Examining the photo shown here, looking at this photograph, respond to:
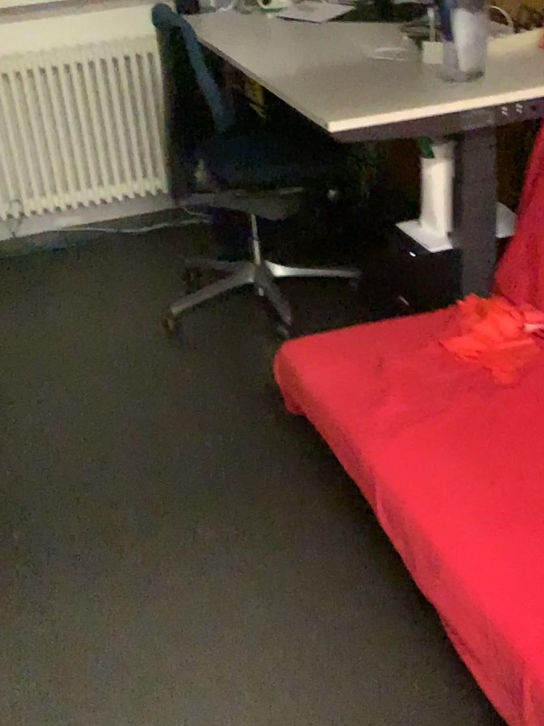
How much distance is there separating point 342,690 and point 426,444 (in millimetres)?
481

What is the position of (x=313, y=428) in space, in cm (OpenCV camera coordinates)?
(9, 14, 218)

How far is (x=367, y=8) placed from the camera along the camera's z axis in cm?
335

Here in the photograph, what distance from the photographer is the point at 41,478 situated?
8.80 ft

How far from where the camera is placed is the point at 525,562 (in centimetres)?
163

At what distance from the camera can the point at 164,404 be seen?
117 inches

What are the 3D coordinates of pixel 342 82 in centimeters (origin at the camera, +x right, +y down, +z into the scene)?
(17, -69, 257)

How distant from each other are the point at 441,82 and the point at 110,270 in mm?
1792

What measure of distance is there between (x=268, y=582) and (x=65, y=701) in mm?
494

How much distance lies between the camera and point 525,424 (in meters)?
1.97

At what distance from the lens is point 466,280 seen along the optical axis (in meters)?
2.61

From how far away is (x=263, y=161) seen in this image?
3318mm

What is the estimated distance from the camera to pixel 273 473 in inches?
103

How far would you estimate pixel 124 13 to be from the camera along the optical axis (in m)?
4.07

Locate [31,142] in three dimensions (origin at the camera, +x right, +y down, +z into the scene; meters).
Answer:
(-0.92, -0.84, 4.03)

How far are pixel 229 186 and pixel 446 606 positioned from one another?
185 centimetres
